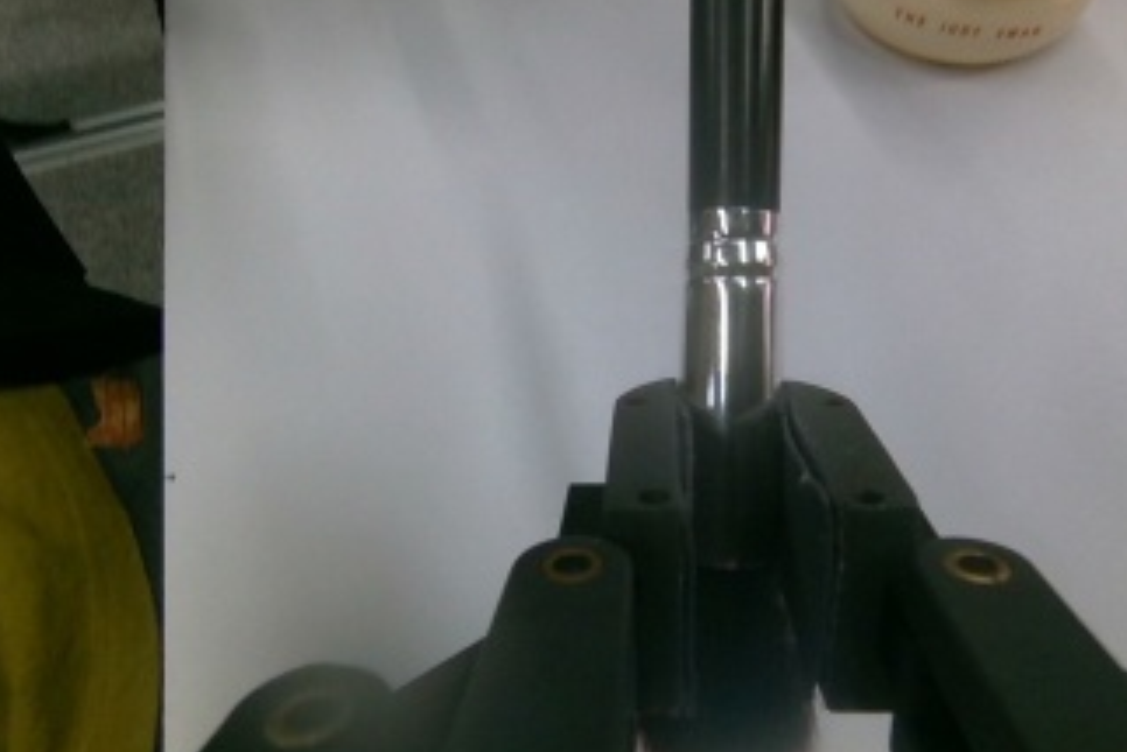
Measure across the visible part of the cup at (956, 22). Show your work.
True span ≈ 8.0 cm
Endpoints: (855, 22), (1076, 22)
Span in pixels = 1076 − 855 = 221 px
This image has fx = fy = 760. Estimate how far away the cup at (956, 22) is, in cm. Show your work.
Depth = focal length × true span ÷ span in pixels = 760 × 8.0 ÷ 221 = 27.5 cm
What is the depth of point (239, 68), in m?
0.298
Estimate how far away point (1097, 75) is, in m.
0.287
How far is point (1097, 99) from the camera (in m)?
0.281
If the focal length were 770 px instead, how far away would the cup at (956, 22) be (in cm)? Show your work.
Depth = focal length × true span ÷ span in pixels = 770 × 8.0 ÷ 221 = 27.9 cm
